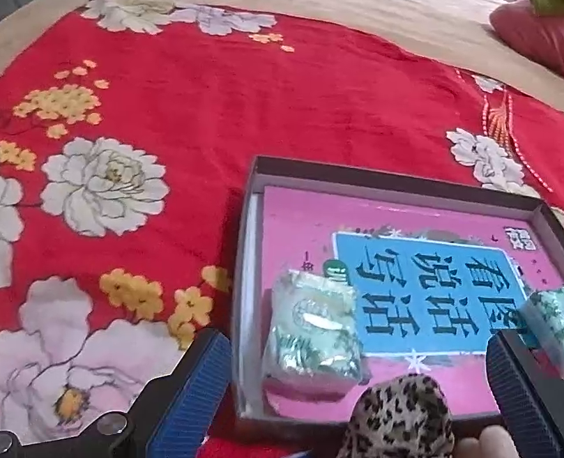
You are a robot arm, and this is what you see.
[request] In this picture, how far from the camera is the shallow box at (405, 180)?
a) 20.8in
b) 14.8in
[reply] b
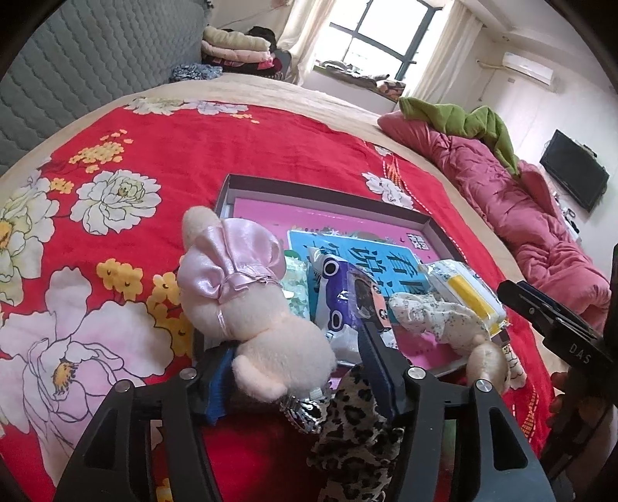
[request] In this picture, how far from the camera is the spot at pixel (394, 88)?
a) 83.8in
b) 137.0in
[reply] a
